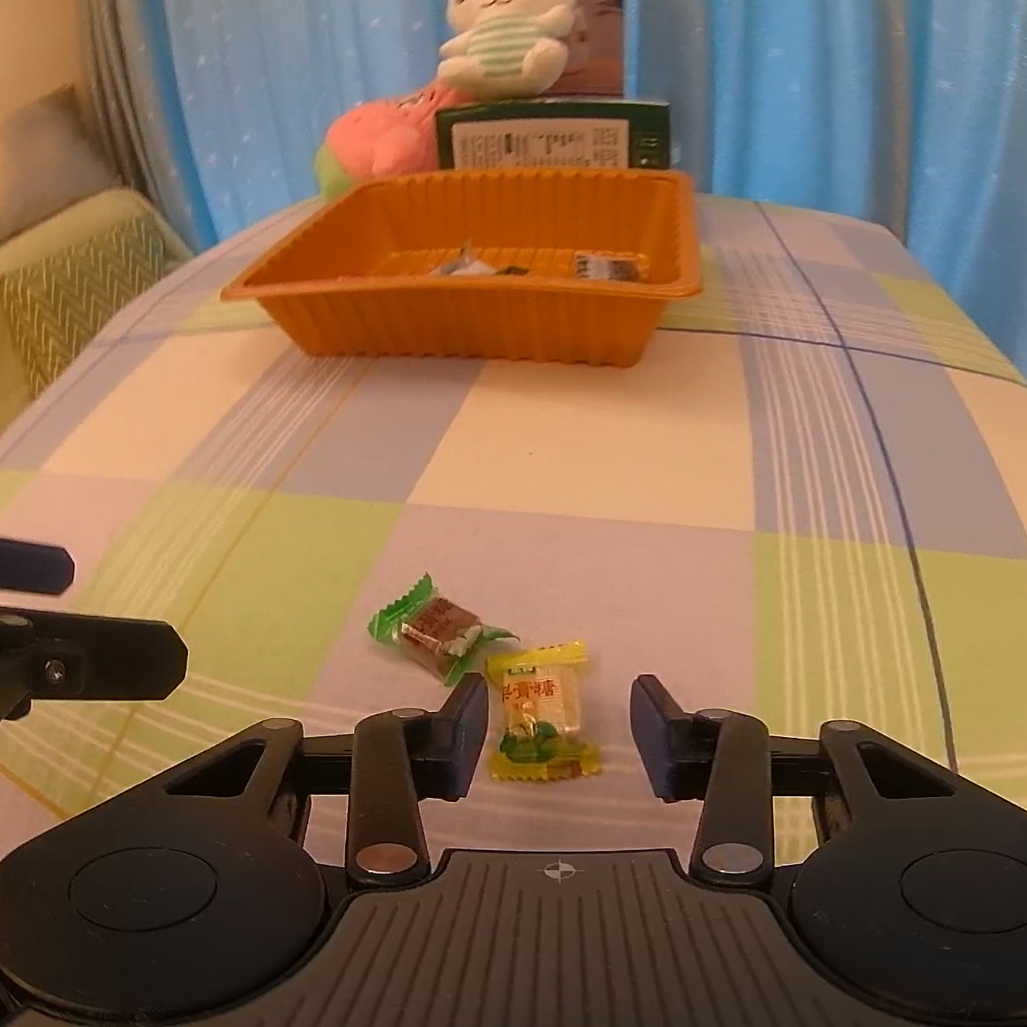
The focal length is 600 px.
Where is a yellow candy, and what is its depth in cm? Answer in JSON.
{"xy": [540, 711], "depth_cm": 16.8}
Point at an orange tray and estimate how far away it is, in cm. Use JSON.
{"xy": [474, 324], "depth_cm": 30.5}
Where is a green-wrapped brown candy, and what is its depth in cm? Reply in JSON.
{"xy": [438, 627], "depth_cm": 19.0}
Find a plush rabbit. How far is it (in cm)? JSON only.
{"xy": [513, 39], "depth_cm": 37.8}
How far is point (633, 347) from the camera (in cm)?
30.6
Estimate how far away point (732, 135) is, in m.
0.636
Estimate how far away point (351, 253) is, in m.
0.399
